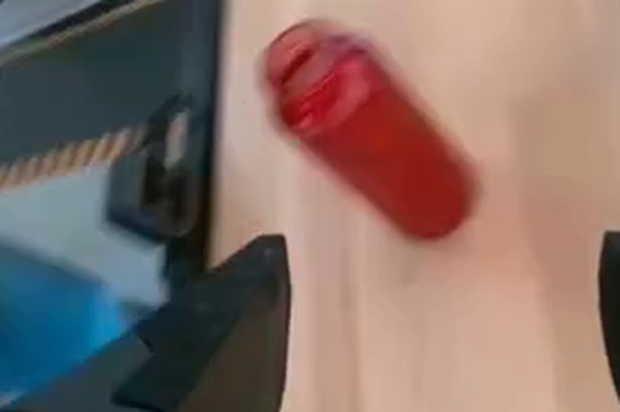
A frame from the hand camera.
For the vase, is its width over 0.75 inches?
yes
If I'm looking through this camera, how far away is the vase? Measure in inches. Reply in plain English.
The range from the camera to the vase is 12.4 inches.
